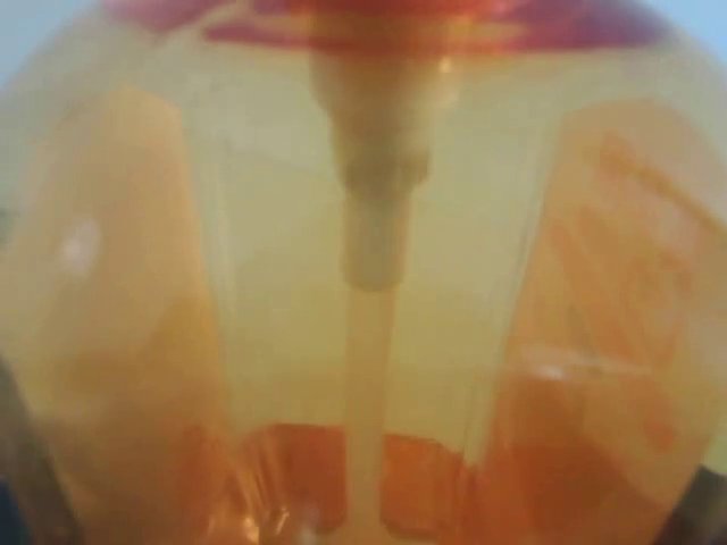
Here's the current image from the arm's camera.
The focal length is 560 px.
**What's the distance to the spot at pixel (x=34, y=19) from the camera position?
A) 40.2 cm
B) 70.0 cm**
A) 40.2 cm

